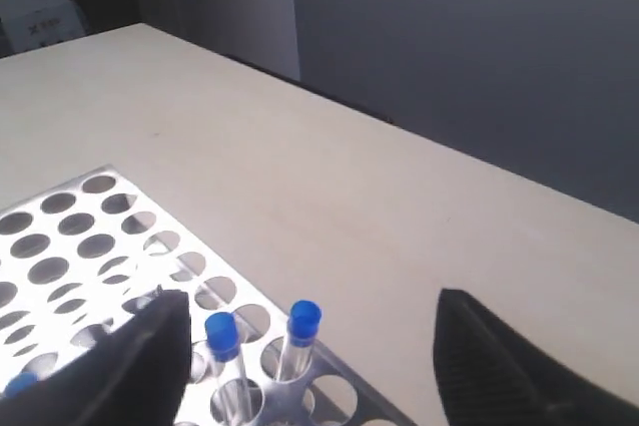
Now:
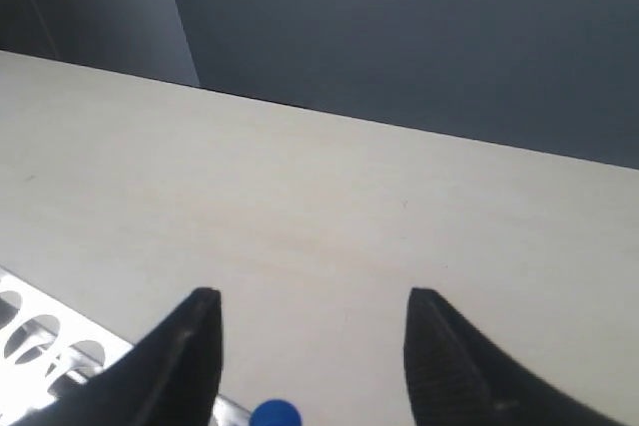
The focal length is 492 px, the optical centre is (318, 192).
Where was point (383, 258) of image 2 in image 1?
[422, 257]
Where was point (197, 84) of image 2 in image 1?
[298, 78]
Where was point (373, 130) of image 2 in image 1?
[441, 152]
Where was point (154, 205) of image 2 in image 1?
[250, 180]
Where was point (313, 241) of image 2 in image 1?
[369, 232]
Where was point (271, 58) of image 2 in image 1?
[369, 67]
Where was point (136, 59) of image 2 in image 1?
[249, 47]
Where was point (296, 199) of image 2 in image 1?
[362, 197]
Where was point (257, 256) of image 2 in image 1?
[322, 235]
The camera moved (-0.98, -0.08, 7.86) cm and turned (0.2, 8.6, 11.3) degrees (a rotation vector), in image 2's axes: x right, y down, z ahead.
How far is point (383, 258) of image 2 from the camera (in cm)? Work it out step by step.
In image 1: (422, 257)
Lens distortion: small
With the camera's turn undone = (422, 257) rotated by (-0.2, -8.6, -11.3) degrees = (358, 243)
Shift in x = 358 - 383 = -25 px
Pixels from centre = 358 - 318 = 40 px
Depth = (focal length * move right - pixels from centre * move ahead) / shift = (492 * (-0.98) - 40 * 7.86) / (-25) = (-482.16 - 314.4) / (-25) = -796.56 / (-25) = 31.9 cm
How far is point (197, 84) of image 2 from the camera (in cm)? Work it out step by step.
In image 1: (298, 78)
Lens distortion: small
With the camera's turn undone = (298, 78) rotated by (-0.2, -8.6, -11.3) degrees = (201, 91)
Shift in y = 91 - 84 = 7 px, too small to triangulate
Estimated depth ≈ 112.0 cm
